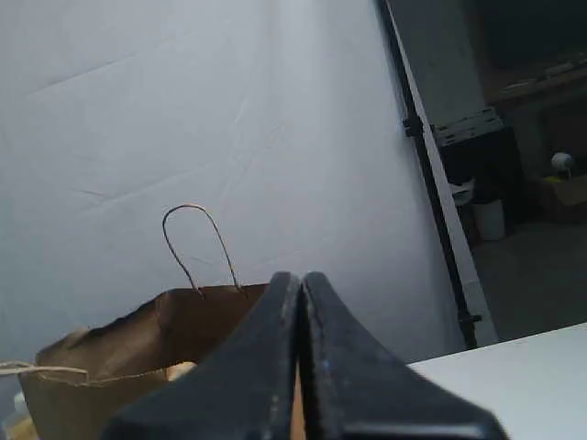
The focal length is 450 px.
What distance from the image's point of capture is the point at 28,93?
3.131 feet

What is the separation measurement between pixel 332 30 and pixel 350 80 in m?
0.11

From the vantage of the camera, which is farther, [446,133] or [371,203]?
[446,133]

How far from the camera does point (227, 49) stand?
0.94 m

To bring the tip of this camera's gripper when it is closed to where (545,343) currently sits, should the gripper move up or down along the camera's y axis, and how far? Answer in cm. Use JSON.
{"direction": "down", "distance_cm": 17.3}

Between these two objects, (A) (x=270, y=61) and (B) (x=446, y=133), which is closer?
(A) (x=270, y=61)

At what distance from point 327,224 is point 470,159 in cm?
286.5

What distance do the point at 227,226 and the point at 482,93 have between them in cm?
324.5

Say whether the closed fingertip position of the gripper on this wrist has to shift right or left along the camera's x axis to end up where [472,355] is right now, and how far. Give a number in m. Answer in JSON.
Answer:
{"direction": "right", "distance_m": 0.269}

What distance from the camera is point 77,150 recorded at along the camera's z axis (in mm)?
966

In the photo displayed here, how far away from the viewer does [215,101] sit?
3.111 feet

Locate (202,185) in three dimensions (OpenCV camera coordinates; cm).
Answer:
(-19.3, -3.5, 96.6)

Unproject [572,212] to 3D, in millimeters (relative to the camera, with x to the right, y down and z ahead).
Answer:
(1964, 72, 3200)

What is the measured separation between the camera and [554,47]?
11.602 feet

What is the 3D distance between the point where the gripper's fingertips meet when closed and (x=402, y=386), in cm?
5.8

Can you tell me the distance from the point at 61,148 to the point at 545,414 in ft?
3.17

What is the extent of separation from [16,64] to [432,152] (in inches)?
34.73

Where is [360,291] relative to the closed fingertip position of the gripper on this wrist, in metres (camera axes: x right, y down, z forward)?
(0.144, 0.156, 0.844)

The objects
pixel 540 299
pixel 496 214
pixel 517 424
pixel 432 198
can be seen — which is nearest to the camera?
pixel 517 424

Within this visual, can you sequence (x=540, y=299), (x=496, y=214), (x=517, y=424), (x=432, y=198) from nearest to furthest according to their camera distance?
(x=517, y=424) → (x=432, y=198) → (x=540, y=299) → (x=496, y=214)

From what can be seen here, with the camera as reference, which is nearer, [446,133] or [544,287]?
[544,287]

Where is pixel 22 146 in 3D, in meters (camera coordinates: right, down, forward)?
(-0.572, -0.118, 0.967)

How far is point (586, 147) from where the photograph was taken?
3.56 m

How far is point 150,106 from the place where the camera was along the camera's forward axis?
95.2cm

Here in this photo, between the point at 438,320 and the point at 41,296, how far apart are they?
0.86 metres

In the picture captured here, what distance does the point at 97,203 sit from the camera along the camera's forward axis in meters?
0.98

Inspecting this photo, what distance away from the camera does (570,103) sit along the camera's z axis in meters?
3.56
